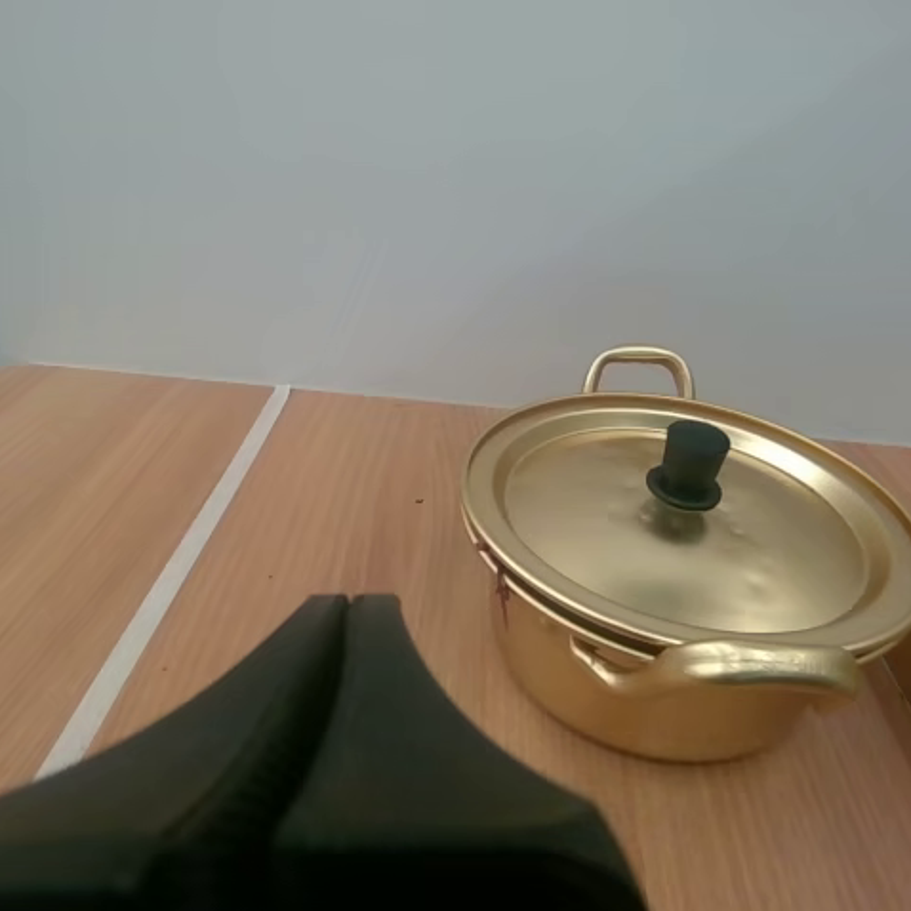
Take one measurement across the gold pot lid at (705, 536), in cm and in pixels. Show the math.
Actual size: about 16.7 cm
Edge pixels: (509, 415), (880, 645)
Apparent size = sqrt((880 - 509)^2 + (645 - 415)^2) = 437 px
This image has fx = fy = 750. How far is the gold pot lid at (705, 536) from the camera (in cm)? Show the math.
Distance from the camera = focal length * actual size / apparent size = 750 * 16.7 / 437 = 28.7 cm
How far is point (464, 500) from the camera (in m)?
0.274
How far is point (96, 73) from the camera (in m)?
0.414
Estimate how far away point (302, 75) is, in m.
0.405
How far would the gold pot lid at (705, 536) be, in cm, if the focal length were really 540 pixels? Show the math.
Distance from the camera = focal length * actual size / apparent size = 540 * 16.7 / 437 = 20.6 cm
